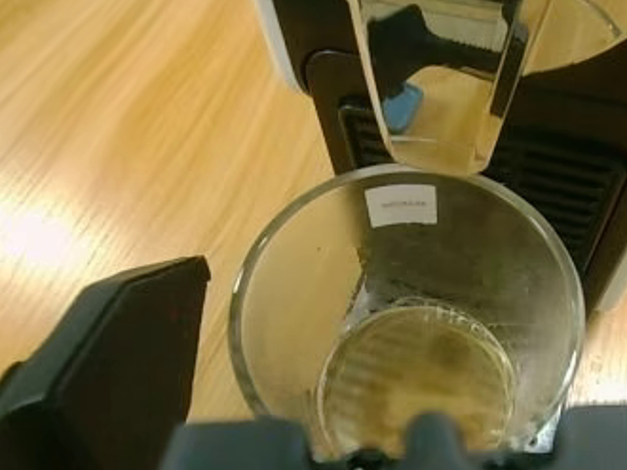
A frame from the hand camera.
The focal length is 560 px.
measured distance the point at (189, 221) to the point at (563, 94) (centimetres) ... 19.9
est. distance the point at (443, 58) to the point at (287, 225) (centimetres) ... 5.7
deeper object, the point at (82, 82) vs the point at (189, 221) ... point at (82, 82)
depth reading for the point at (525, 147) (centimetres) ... 12.6
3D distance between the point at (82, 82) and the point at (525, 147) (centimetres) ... 28.6
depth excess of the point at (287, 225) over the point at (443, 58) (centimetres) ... 4.6
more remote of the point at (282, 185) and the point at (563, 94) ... point at (282, 185)
